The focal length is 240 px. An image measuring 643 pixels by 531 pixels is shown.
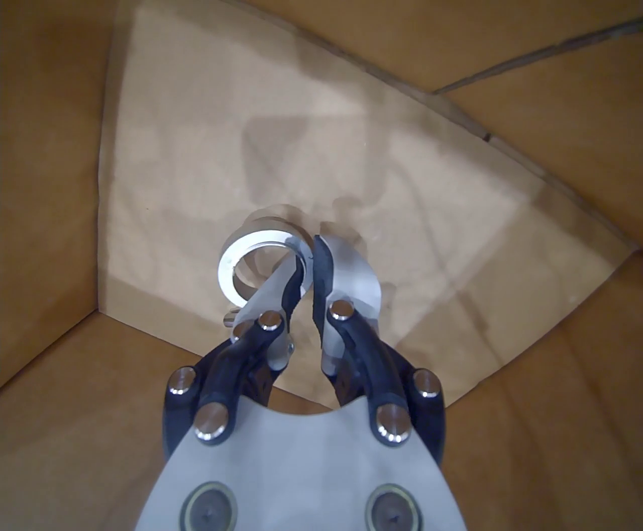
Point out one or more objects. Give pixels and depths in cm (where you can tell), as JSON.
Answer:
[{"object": "ring", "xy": [229, 261]}, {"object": "box", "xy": [200, 125], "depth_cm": 10.8}]

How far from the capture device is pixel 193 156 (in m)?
0.115

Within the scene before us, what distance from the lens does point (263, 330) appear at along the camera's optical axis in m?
0.081

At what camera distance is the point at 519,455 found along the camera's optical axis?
0.415ft

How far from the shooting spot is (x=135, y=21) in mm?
89

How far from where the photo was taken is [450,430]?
0.174 m

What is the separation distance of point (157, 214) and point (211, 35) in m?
0.091

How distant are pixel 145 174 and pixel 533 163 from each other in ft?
0.617

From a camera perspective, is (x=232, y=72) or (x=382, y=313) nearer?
(x=232, y=72)

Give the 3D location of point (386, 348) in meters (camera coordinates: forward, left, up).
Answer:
(0.081, -0.025, -0.032)

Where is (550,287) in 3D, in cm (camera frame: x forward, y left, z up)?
(12.9, -13.9, -1.9)

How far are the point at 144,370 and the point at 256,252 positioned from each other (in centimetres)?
12.4

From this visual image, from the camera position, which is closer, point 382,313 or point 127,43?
point 127,43

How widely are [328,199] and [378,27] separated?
2.68 inches

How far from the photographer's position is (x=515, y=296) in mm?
134

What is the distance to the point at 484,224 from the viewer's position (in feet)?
0.383

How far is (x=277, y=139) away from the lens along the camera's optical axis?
4.26 inches
